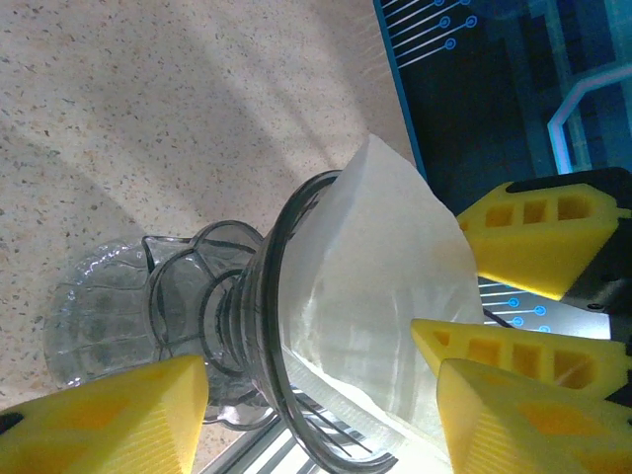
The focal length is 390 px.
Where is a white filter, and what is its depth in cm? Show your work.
Position in the image: (378, 259)
Edge pixels: (352, 427), (410, 164)
Span in the image = √((410 − 352)² + (427 − 164)²) = 269 px
Real span ≈ 9.0 cm
Depth = focal length × real span / span in the image = 390 × 9.0 / 269 = 13.0 cm
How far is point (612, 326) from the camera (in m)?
0.15
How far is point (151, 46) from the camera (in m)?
0.29
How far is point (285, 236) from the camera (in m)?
0.11
